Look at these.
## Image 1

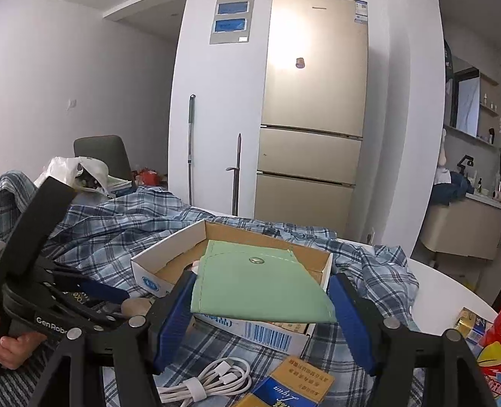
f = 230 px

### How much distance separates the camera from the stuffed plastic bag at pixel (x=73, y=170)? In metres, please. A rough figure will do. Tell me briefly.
0.46 m or so.

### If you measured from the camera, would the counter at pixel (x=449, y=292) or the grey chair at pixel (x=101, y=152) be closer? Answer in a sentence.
I'd say the counter.

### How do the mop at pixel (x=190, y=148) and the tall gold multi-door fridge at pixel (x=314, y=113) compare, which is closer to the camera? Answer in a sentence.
I'd say the tall gold multi-door fridge.

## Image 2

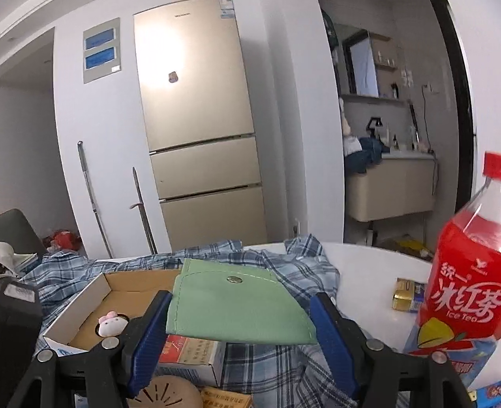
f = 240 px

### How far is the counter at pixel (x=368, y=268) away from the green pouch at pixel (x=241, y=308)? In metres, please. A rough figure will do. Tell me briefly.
Approximately 0.33 m.

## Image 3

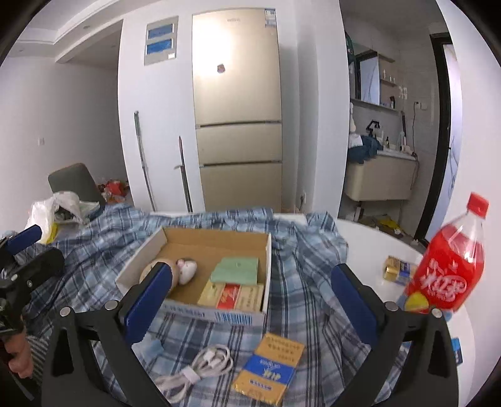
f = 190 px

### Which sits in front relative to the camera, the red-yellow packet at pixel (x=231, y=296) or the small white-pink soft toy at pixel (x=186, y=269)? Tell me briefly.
The red-yellow packet.

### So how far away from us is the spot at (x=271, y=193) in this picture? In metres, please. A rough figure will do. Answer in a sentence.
I'd say 1.26 m.

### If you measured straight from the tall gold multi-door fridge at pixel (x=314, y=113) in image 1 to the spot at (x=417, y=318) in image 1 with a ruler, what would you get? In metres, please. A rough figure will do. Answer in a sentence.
I'd say 1.03 m.

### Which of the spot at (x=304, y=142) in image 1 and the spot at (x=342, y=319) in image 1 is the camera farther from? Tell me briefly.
Probably the spot at (x=304, y=142) in image 1.

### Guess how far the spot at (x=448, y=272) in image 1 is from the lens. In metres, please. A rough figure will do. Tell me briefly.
Approximately 1.46 m.

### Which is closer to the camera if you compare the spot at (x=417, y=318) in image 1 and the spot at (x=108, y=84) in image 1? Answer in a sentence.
The spot at (x=417, y=318) in image 1 is closer.

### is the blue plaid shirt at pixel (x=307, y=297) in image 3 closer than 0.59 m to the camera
Yes.

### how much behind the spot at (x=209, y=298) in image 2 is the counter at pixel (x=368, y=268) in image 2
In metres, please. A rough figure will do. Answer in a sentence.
Depth difference is 0.25 m.

